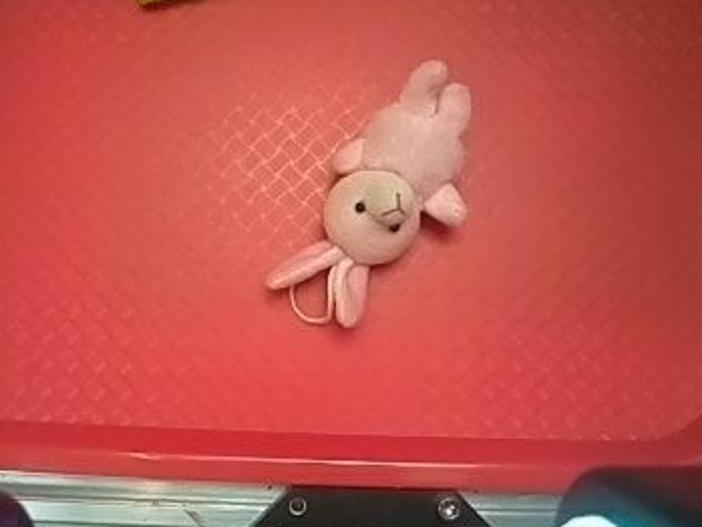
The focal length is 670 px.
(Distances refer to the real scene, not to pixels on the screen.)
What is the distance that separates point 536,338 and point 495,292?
0.084 feet

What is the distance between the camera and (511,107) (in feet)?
0.972

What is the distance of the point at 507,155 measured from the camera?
293 mm

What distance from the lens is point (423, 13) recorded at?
0.298 metres

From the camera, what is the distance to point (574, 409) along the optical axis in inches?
11.15

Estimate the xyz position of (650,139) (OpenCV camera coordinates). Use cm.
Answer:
(13.0, -5.4, 30.0)

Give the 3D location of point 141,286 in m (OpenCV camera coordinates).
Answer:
(-0.088, 0.010, 0.275)

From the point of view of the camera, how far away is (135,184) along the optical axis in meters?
0.279

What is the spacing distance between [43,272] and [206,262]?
0.071 m

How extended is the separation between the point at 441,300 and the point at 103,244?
0.478ft

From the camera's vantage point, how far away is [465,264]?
0.939 feet

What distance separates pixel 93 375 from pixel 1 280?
0.058 m

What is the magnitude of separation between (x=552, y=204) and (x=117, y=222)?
0.186 m

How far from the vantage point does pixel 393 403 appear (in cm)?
27.8

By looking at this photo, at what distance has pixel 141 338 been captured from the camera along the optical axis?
0.272m

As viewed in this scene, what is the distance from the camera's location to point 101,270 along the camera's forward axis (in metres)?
0.274

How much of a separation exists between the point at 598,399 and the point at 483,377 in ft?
0.162

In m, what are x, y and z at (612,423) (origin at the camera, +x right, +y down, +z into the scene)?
(0.110, 0.067, 0.284)
